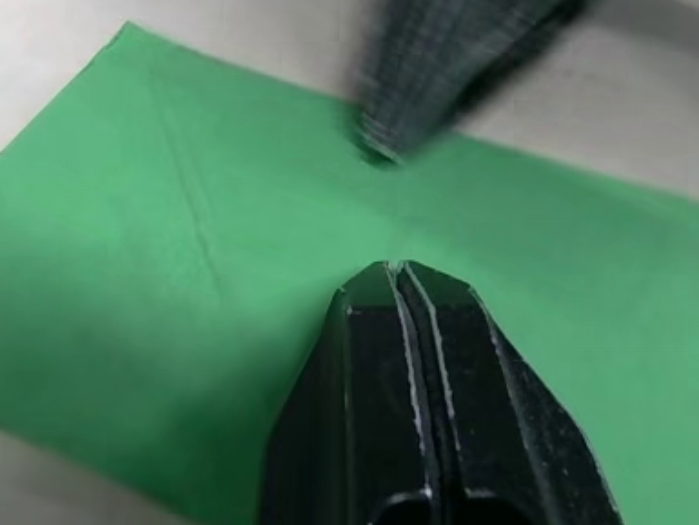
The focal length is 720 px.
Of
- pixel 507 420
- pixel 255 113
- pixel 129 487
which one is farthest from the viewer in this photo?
pixel 255 113

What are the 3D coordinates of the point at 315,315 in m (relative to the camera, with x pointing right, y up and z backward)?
(-0.005, -0.007, -0.097)

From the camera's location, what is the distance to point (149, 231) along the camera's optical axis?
0.11 m

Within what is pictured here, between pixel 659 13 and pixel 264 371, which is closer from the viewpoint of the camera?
pixel 264 371

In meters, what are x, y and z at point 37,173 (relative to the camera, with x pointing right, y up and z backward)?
(-0.050, 0.014, -0.113)

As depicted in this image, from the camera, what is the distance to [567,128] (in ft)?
0.40

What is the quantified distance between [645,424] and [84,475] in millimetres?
72

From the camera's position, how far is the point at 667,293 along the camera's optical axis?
10.6 centimetres

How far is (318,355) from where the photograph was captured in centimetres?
8.0

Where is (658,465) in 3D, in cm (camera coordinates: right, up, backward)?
(3.9, -2.6, -9.1)

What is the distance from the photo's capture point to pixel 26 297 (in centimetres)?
10.1

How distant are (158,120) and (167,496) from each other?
0.06 metres

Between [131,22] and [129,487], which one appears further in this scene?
[131,22]

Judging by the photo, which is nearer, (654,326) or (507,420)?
(507,420)

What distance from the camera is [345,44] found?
0.420 ft

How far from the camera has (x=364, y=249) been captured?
10.5 centimetres

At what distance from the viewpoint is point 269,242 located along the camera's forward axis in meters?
0.11

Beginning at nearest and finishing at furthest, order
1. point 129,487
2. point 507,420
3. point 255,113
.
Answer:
point 507,420 < point 129,487 < point 255,113

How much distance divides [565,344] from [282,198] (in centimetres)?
4.7

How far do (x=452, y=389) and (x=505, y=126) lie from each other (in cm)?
6.5

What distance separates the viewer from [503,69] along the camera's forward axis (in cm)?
11.6

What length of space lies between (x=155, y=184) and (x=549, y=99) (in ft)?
0.23

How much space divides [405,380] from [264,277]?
39mm
